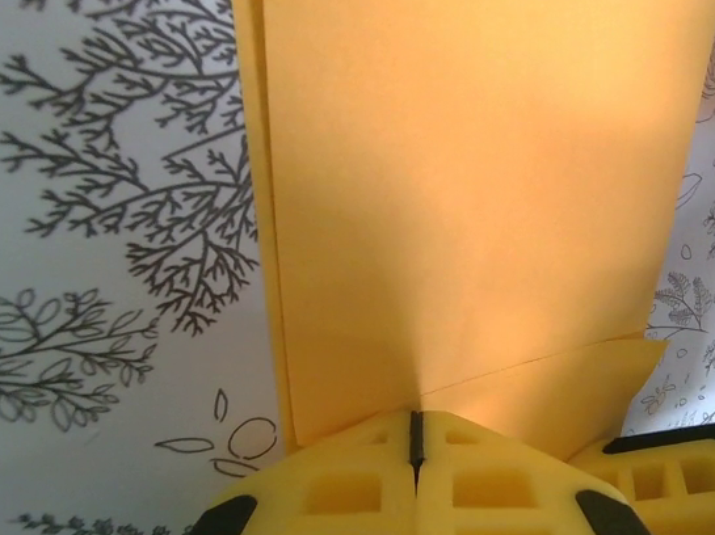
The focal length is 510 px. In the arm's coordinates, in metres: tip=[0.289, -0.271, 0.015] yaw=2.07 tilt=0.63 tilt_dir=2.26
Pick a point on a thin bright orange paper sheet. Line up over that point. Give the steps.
Thin bright orange paper sheet: at (472, 104)
Going straight down, the gripper lands at: (410, 430)
Error right in the image ≈ 0.012 m
Error up in the image ≈ 0.058 m
Image right, in the arm's axes = (cos(yaw), sin(yaw)) = (cos(2.07), sin(2.07)) = (-0.479, 0.878)
Image up, in the arm's axes = (-sin(yaw), cos(yaw)) = (-0.878, -0.479)
Move = error right × image right + error up × image up = 0.012 × (-0.479, 0.878) + 0.058 × (-0.878, -0.479) = (-0.057, -0.017) m
Goal = tip + move = (0.289, -0.271) + (-0.057, -0.017) = (0.232, -0.288) m
Distance to move = √((-0.057)² + (-0.017)²) = 0.059 m
Lined up to begin with (within 0.02 m)? 0.059 ≥ 0.02, so no
